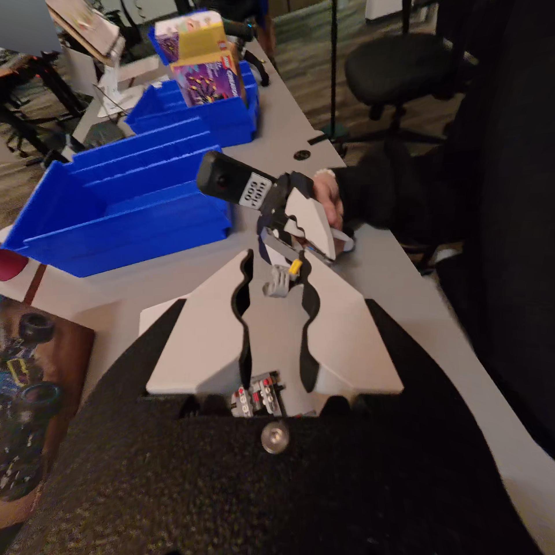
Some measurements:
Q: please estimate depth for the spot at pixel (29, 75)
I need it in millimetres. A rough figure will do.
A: 2091 mm
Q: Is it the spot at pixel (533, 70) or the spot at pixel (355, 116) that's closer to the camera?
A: the spot at pixel (533, 70)
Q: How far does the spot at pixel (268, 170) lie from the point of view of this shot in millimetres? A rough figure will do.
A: 471 mm
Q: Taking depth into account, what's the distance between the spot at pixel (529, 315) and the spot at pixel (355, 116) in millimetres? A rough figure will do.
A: 2122 mm
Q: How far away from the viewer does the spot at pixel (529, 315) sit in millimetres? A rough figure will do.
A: 193 mm
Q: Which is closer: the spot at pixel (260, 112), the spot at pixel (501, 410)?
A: the spot at pixel (501, 410)
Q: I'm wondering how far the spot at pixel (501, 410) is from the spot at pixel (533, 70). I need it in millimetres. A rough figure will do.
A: 275 mm
